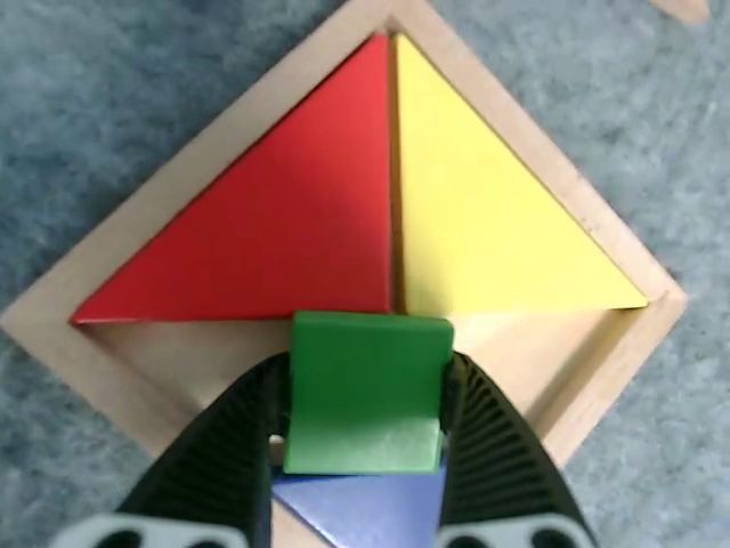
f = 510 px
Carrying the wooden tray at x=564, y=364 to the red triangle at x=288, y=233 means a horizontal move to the left in the frame.
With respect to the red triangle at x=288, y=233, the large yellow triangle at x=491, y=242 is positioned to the right in the frame.
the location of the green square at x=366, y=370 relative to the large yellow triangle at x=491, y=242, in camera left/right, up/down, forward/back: 31 millimeters to the left, 29 millimeters down and 17 millimeters back
